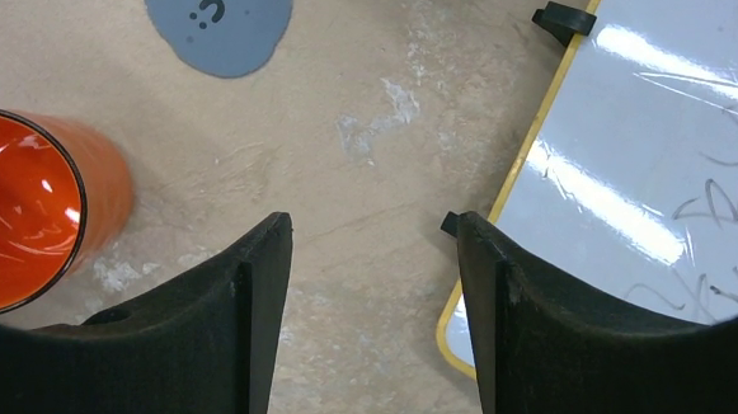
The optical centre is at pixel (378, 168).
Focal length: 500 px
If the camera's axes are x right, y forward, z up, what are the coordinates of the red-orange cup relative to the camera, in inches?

(-7.3, 10.9, -0.3)

